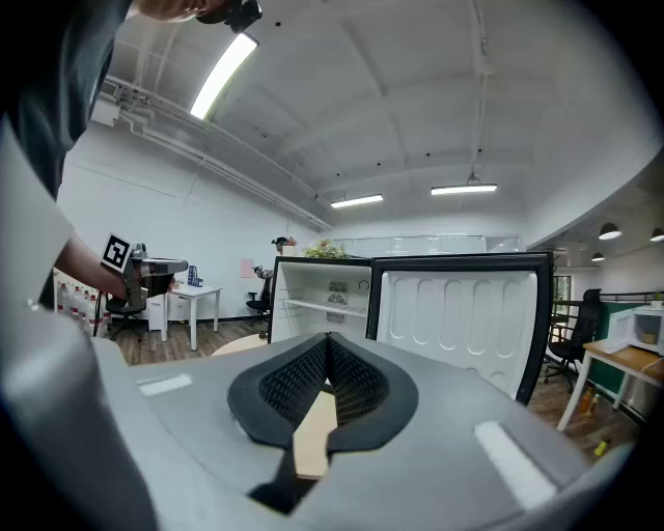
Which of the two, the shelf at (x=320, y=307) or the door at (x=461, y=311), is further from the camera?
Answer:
shelf
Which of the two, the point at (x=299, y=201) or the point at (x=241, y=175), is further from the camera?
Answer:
point at (x=299, y=201)
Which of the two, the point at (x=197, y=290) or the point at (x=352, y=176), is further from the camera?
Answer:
point at (x=352, y=176)
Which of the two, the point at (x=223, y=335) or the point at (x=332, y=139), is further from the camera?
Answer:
point at (x=332, y=139)
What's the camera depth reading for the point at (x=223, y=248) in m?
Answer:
2.78
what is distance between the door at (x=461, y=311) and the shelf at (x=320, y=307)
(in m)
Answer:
0.45
